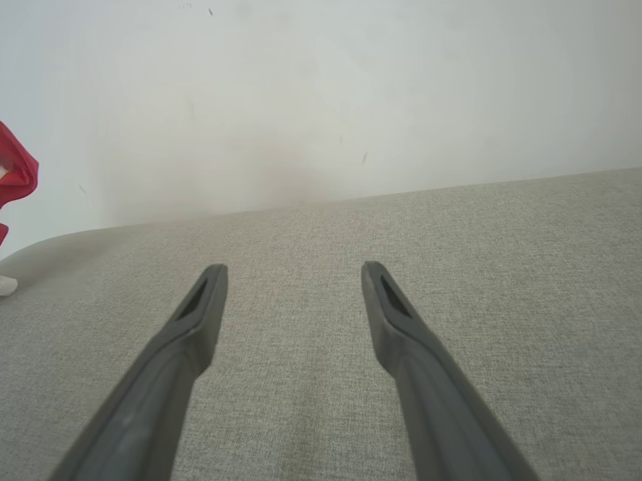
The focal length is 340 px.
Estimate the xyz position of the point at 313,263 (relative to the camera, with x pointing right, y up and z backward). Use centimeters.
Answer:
(-0.6, -1.9, -27.6)

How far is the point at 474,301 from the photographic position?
211 mm

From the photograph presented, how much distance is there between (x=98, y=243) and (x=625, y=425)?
0.503 metres

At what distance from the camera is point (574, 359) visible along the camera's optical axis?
0.169 m

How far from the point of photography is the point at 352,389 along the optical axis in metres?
0.178

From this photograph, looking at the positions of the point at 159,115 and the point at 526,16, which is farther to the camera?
the point at 159,115

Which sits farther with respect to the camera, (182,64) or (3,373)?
(182,64)

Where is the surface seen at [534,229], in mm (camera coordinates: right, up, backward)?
(163, 9, -262)

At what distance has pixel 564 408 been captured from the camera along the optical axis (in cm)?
15.2

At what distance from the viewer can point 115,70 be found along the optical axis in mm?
501

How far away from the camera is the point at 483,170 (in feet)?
1.595

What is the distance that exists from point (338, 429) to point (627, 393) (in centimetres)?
13.1

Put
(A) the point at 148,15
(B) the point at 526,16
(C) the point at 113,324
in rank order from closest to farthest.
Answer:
(C) the point at 113,324 → (B) the point at 526,16 → (A) the point at 148,15

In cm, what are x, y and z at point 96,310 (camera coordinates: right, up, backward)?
(-19.2, -6.0, -27.9)

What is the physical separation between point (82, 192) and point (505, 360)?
0.743 m

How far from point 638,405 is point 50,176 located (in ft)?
2.790

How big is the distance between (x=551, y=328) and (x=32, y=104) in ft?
2.585

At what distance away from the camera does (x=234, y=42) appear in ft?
1.486

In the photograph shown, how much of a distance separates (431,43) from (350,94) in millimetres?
115

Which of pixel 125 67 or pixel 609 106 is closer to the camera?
pixel 609 106

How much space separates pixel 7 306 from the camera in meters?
0.324

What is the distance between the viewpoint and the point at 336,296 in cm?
23.6

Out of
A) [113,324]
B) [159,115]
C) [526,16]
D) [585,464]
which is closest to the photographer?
[585,464]
